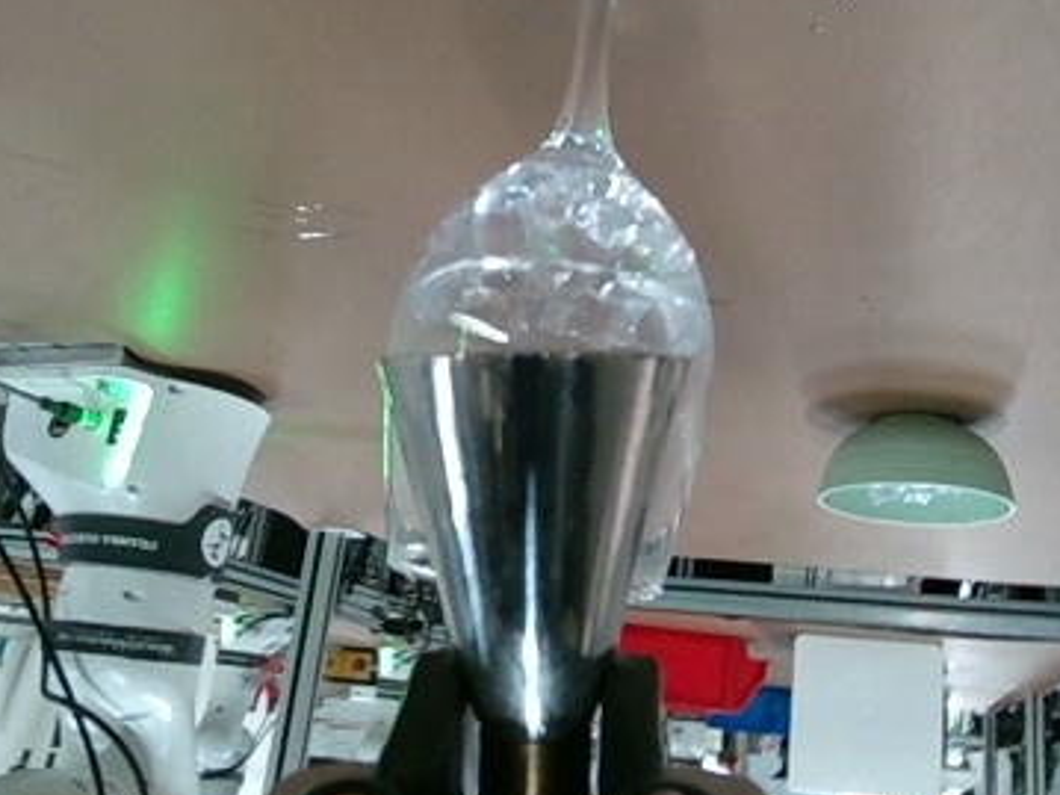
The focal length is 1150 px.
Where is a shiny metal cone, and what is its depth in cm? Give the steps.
Location: (527, 450)
Endpoints: (535, 356), (535, 737)
Apparent size = 737 - 356 = 381 px
Real size ≈ 4.8 cm
Depth = focal length · real size / apparent size = 1150 · 4.8 / 381 = 14.5 cm
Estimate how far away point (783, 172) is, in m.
0.479
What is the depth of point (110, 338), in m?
0.803
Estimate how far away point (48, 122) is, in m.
0.500
